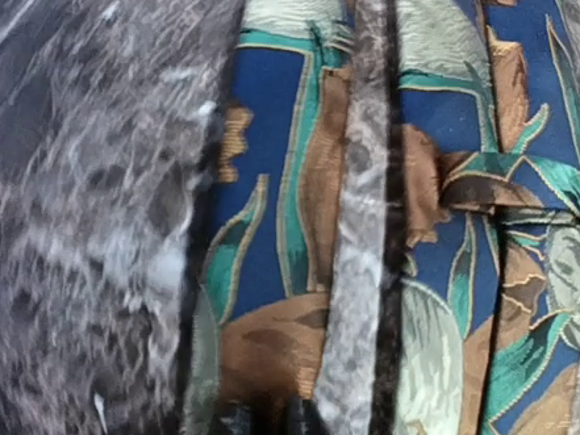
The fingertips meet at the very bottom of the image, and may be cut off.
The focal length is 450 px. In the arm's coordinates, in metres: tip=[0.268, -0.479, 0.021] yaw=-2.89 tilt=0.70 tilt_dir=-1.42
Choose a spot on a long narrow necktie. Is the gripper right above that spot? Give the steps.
Long narrow necktie: pixel (497, 270)
Spot straight below the gripper: (270, 419)
Gap right in the picture ~ 0.060 m
Gap up in the picture ~ 0.032 m
Picture right, in the arm's axes = (cos(yaw), sin(yaw)) = (cos(-2.89), sin(-2.89)) = (-0.969, -0.249)
Picture up, in the arm's axes = (-sin(yaw), cos(yaw)) = (0.249, -0.969)
Move = gap right * picture right + gap up * picture up = 0.060 * (-0.969, -0.249) + 0.032 * (0.249, -0.969) = (-0.050, -0.046) m
Target = tip + move = (0.268, -0.479) + (-0.050, -0.046) = (0.218, -0.525) m
Distance to move = sqrt((-0.050)**2 + (-0.046)**2) = 0.068 m
Lined up (within 0.02 m)? 0.068 >= 0.02, so no
